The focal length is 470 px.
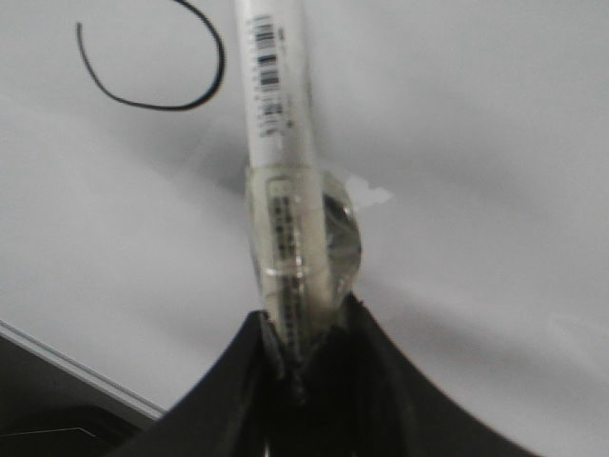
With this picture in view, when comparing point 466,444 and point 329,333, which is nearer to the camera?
point 466,444

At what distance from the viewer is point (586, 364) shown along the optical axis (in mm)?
151

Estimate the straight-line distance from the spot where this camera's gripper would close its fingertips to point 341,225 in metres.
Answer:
0.033

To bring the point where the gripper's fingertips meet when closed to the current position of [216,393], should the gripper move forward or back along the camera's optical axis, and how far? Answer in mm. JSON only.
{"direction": "back", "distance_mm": 38}

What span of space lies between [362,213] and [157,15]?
0.085m

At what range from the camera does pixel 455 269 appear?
15.1 cm

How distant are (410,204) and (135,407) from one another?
26.1cm

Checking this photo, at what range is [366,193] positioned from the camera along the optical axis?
14.9 centimetres

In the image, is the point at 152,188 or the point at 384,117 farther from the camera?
the point at 152,188

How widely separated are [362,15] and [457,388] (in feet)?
0.477

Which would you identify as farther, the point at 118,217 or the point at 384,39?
the point at 118,217

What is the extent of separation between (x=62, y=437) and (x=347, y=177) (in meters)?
0.931

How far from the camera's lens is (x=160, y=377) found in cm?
27.9

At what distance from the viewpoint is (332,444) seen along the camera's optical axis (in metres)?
0.063

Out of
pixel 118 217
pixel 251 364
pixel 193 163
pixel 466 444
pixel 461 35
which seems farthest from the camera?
pixel 118 217

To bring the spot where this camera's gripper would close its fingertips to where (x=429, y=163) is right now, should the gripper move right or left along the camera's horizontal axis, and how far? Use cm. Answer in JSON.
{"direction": "right", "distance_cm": 3.4}

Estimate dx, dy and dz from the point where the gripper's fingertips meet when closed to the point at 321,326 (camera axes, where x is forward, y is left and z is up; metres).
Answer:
(-0.015, -0.001, 0.009)

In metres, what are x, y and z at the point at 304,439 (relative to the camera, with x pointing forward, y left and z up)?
(0.093, -0.001, -0.044)

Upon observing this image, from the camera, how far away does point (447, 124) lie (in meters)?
0.125

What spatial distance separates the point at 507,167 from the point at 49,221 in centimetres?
19.8

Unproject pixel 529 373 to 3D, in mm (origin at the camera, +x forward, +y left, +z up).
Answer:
(164, -79, -54)

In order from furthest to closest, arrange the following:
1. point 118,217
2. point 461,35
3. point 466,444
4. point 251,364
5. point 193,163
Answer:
1. point 118,217
2. point 193,163
3. point 461,35
4. point 251,364
5. point 466,444

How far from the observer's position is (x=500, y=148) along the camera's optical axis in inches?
4.86

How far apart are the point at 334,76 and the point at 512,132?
0.159 feet

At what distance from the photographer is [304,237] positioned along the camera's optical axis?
0.104 m

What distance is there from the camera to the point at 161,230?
7.57 inches

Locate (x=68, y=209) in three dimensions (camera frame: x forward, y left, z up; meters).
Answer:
(0.210, 0.104, 0.003)
